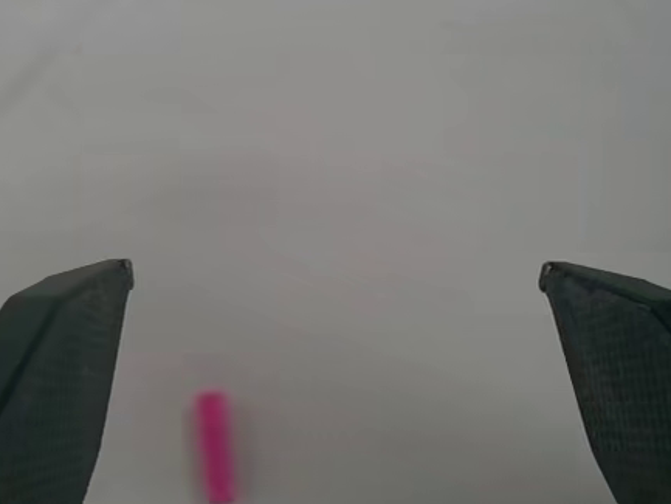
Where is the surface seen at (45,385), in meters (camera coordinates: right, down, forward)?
(-0.032, 0.015, 0.066)

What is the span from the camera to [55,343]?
68 mm

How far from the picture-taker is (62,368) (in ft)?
0.232

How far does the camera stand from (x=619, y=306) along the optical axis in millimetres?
84

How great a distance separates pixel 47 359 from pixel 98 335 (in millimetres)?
19

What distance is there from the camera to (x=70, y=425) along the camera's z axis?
7.3cm

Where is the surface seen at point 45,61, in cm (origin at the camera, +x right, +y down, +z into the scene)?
(-14.4, -9.5, 28.8)

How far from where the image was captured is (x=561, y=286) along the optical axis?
10.1 cm

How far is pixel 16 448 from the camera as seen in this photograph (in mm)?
60

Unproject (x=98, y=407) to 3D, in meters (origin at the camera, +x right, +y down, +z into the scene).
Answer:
(-0.034, 0.022, 0.085)

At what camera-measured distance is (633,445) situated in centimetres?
8.2

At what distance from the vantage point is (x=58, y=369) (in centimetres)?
6.9

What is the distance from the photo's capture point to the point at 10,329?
2.64 inches
